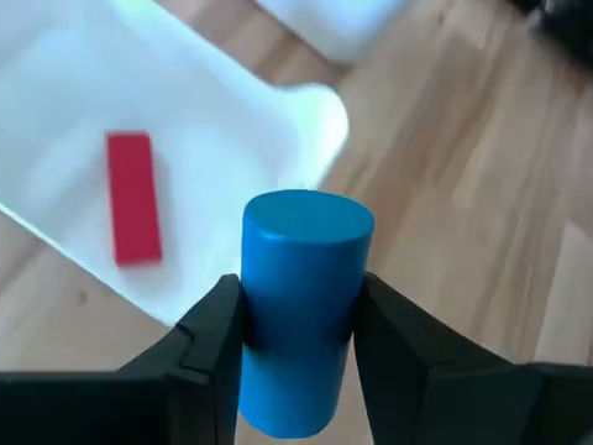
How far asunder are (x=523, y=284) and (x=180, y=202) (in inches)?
10.24

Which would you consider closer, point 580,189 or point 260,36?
point 260,36

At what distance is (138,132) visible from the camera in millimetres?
241

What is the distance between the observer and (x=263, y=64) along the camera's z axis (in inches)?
11.63

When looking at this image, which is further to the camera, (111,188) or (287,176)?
(287,176)

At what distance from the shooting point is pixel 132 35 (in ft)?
0.772

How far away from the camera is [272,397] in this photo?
0.103m

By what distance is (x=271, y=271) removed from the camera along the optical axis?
90mm

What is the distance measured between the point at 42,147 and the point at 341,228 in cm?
20.3

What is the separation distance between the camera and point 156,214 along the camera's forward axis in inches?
8.53

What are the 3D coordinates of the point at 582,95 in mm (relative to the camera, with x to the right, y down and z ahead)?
(282, -126, 421)

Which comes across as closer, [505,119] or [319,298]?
[319,298]

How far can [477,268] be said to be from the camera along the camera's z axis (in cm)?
30.6

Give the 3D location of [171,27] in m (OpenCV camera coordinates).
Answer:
(-0.070, -0.109, 0.218)

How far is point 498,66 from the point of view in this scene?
15.43 inches

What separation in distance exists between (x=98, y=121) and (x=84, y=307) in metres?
0.111

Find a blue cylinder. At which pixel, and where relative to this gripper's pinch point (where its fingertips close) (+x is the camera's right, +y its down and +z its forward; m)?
(298,297), offset (0.000, -0.003, -0.020)

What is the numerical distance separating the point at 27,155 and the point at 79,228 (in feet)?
0.169

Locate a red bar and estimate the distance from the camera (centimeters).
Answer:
(131,197), 21.4 centimeters
